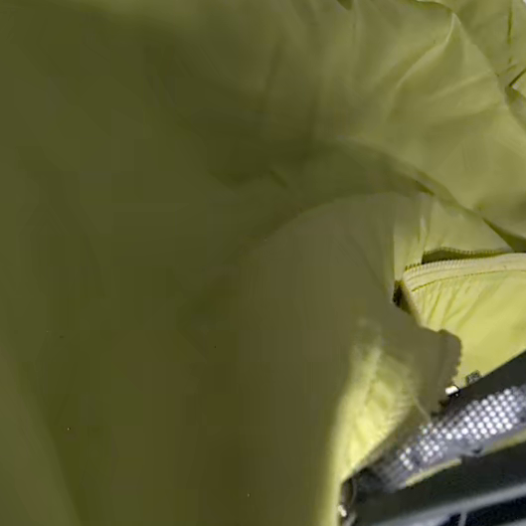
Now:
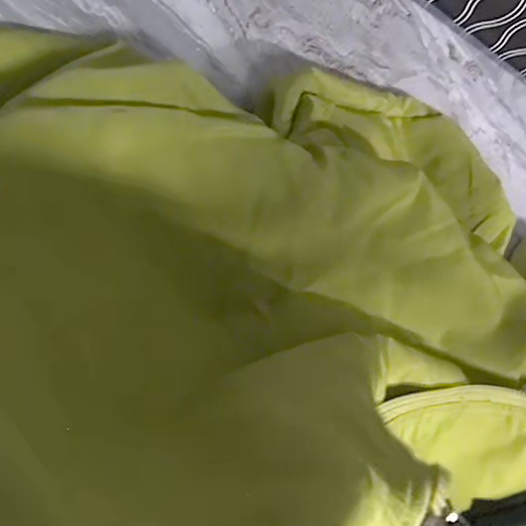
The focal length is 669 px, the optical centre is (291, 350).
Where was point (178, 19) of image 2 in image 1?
out of view
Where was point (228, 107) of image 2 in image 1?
out of view
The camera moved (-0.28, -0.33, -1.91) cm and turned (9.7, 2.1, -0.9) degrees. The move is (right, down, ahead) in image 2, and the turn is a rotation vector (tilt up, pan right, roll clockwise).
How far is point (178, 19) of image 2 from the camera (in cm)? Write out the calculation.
Same point in image 1: out of view, so can't triangulate
Depth ≈ 37.5 cm
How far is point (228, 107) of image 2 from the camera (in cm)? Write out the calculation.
Same point in image 1: out of view, so can't triangulate
Depth ≈ 31.6 cm
